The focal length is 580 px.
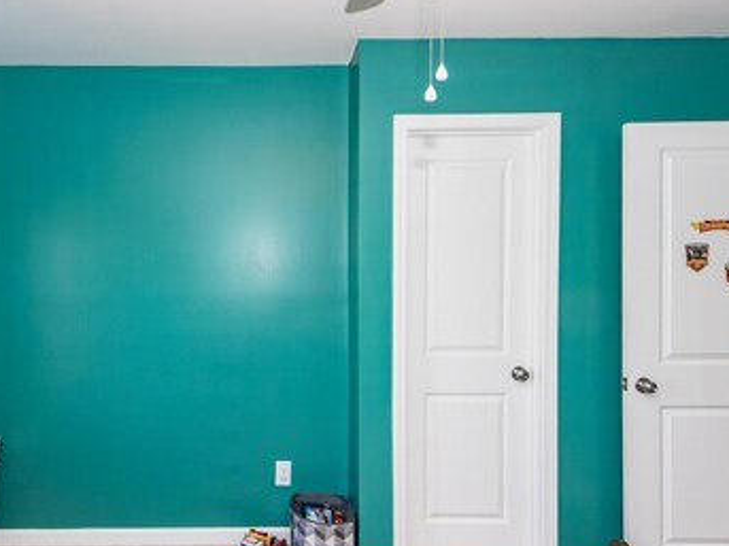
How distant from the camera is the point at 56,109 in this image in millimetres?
2800

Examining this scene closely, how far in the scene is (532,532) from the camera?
278cm

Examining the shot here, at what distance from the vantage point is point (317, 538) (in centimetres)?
258

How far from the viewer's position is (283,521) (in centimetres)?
293

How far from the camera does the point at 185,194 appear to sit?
2897 millimetres

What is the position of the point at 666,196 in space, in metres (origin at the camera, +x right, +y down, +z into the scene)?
(1.25, -0.31, 2.71)

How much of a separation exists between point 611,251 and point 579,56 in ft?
2.93

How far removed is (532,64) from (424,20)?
574 mm

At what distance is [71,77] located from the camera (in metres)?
2.82

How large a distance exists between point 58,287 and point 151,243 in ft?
1.76

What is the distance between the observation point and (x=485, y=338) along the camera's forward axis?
280 centimetres

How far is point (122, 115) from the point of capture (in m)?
2.86

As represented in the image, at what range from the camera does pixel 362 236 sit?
2680 mm

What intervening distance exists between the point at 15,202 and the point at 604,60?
9.51 feet

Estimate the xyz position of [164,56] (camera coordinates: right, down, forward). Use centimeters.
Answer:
(-99, -105, 277)

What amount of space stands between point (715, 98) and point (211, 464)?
2.95 metres

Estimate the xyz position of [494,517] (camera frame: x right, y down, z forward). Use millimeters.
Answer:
(594, 1167, 2788)

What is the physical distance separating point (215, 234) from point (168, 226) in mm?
245
